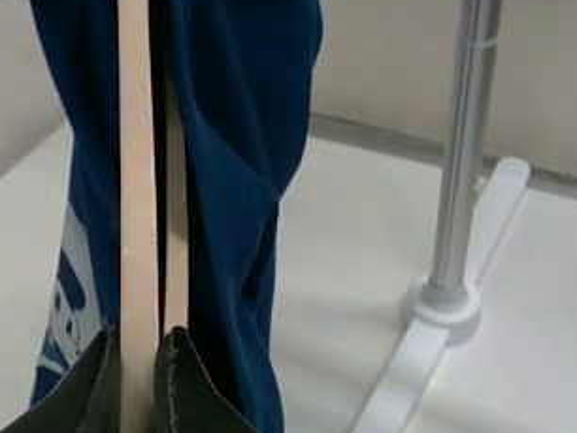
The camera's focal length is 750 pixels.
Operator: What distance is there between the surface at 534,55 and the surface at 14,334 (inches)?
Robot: 20.9 inches
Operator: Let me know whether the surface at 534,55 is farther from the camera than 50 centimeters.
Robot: Yes
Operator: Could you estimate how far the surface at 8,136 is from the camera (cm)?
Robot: 87.7 centimeters
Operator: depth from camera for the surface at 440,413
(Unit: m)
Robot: 0.560 meters
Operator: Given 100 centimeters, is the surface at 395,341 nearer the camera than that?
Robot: Yes
